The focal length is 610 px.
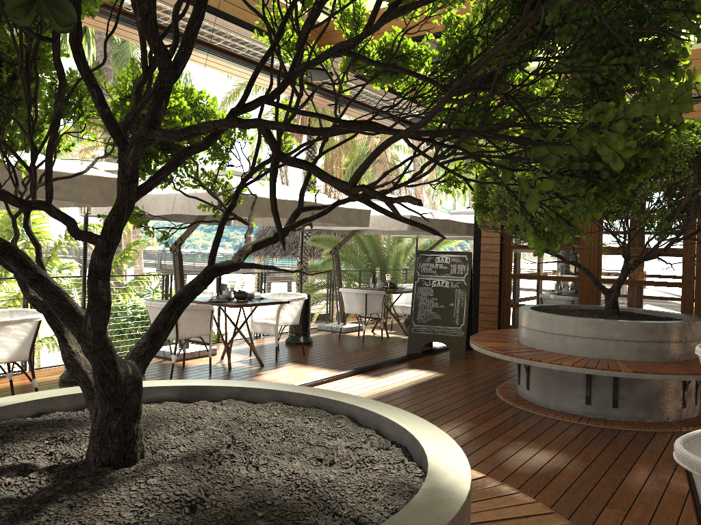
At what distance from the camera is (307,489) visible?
1402 mm

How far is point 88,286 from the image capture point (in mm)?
1305

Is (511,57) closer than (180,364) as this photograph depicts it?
Yes

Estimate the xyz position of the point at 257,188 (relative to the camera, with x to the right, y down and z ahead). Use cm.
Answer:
(-97, -65, 629)

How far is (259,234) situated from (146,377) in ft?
70.0

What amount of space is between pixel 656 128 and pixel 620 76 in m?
0.30

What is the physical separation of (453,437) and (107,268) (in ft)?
12.3

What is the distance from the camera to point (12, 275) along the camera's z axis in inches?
483

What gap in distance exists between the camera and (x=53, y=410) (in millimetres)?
2089

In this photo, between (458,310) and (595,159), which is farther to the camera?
(458,310)

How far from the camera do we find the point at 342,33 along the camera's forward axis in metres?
4.98

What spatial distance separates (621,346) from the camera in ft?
16.6

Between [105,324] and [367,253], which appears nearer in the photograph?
[105,324]

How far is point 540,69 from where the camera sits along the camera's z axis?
1820mm

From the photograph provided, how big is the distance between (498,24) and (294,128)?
1187mm

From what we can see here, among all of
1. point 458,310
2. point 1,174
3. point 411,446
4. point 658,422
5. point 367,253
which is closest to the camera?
point 411,446

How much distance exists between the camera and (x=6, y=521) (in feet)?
3.92

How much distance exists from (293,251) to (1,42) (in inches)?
907

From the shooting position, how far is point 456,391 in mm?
6033

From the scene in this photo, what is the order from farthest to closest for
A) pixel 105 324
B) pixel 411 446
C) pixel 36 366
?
pixel 36 366
pixel 411 446
pixel 105 324

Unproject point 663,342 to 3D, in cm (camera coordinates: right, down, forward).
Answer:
(262, 77, 507)

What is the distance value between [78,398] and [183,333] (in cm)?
414

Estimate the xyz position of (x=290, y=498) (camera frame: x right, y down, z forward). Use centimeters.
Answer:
(-13, 56, 136)
